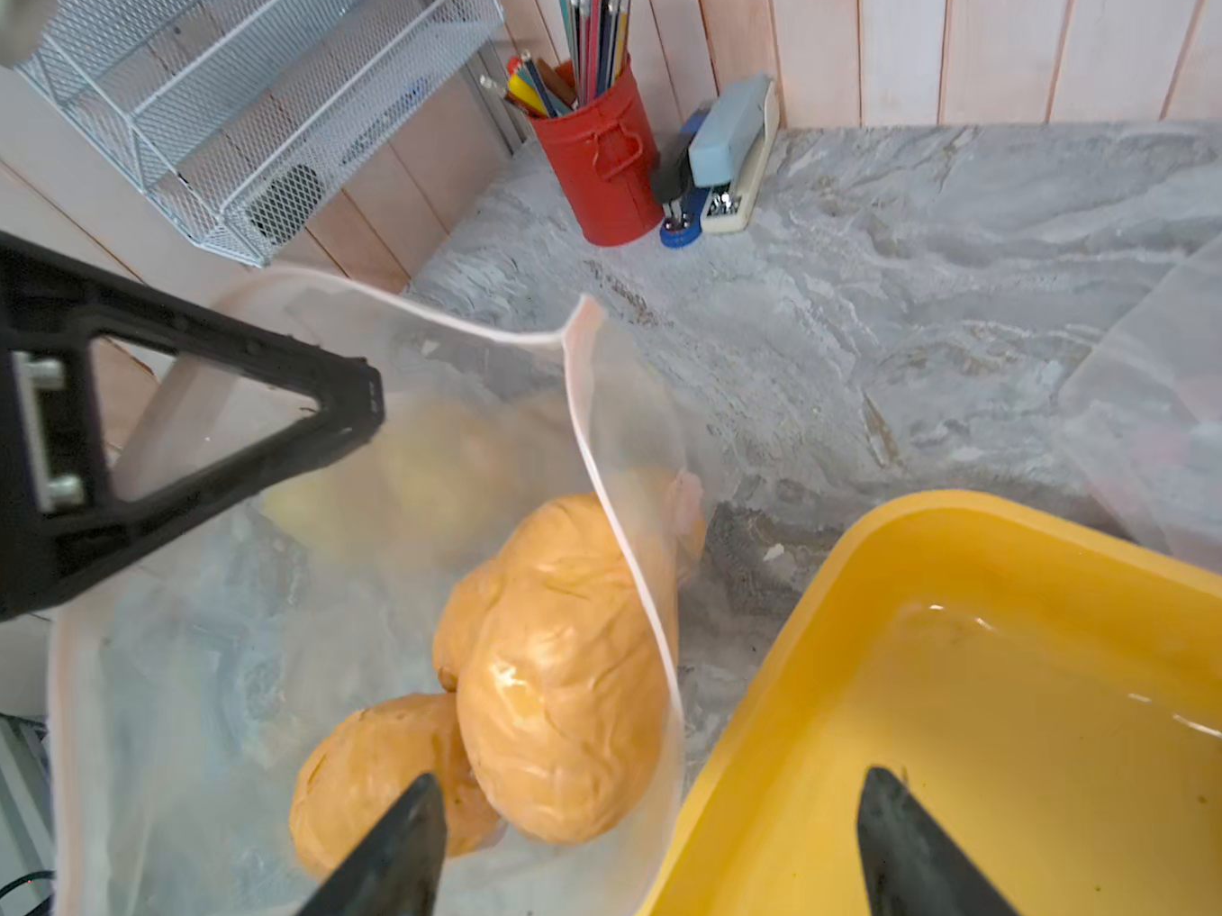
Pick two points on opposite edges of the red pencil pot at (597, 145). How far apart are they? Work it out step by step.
Physical size ≈ 11.1 cm
Opposite edges: (586, 106), (646, 233)
Apparent size = √((646 - 586)² + (233 - 106)²) = 140 px
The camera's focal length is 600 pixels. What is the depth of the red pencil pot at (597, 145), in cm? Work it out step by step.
Depth = focal length × physical size / apparent size = 600 × 11.1 / 140 = 47.6 cm
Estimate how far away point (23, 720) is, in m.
0.523
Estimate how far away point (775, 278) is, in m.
0.469
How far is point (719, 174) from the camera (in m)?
0.483
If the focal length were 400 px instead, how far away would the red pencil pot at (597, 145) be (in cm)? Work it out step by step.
Depth = focal length × physical size / apparent size = 400 × 11.1 / 140 = 31.7 cm
